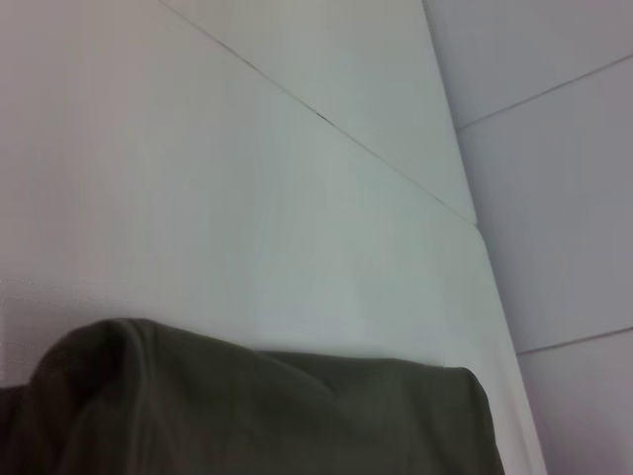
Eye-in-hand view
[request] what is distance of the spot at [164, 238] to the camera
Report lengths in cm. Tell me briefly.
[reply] Depth: 33.2 centimeters.
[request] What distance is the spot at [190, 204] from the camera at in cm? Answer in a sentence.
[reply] The camera is 36.1 centimeters from the spot at [190, 204].
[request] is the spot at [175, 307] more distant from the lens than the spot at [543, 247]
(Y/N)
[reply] N
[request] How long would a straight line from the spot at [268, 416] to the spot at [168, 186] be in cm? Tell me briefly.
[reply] Just about 14.4 centimeters.
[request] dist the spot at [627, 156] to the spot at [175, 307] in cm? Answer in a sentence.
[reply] That's roughly 78.1 centimeters.
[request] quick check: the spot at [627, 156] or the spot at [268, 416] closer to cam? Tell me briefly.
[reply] Closer: the spot at [268, 416]
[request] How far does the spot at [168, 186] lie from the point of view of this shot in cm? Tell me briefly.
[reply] Roughly 35.0 centimeters.
